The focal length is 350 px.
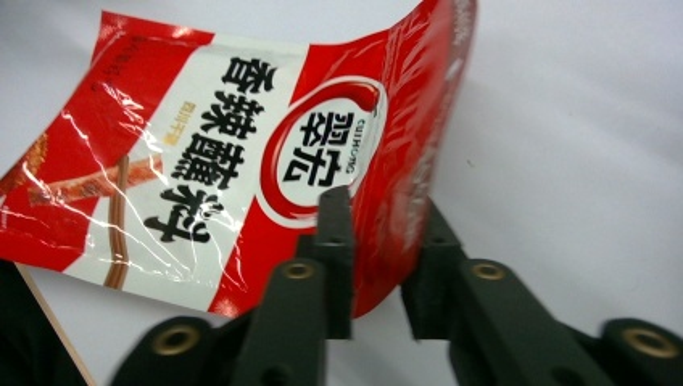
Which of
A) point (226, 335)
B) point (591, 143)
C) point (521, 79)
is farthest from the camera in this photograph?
point (521, 79)

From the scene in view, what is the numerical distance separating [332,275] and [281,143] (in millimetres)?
98

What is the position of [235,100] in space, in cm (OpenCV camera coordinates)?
(-5.3, -4.7, 17.7)

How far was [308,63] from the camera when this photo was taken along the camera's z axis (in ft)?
0.636

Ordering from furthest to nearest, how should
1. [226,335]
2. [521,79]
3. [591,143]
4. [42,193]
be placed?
[521,79], [591,143], [42,193], [226,335]

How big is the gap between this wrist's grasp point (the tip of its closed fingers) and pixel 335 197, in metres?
0.014

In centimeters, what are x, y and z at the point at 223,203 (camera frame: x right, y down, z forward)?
(-4.9, 0.5, 14.7)

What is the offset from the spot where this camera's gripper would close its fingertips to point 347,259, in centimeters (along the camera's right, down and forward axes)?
(-0.7, 0.8, -3.6)

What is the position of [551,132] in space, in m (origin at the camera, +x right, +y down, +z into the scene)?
(0.101, -0.029, 0.166)

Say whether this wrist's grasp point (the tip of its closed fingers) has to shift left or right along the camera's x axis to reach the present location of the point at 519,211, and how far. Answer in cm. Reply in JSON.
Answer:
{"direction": "right", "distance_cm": 6.7}

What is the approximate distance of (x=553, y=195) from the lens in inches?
5.90

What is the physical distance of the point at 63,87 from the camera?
20.1cm

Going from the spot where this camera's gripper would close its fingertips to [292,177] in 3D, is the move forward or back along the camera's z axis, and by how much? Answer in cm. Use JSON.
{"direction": "forward", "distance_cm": 3.9}

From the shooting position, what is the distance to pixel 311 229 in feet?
0.453

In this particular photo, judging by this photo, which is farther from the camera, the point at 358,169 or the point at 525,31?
the point at 525,31

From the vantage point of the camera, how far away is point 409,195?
2.96 inches

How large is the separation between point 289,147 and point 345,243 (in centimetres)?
9.2

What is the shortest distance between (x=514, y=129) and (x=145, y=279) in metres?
0.173

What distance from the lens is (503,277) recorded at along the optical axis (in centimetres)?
6.6

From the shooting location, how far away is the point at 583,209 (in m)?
0.146

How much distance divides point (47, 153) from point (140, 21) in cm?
10.2

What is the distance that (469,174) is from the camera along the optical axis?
157 mm

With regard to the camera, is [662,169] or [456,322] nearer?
[456,322]

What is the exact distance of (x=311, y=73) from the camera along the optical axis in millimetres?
189

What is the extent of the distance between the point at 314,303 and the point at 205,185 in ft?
0.353

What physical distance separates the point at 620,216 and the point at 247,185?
157mm

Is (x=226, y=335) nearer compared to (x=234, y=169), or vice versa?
(x=226, y=335)
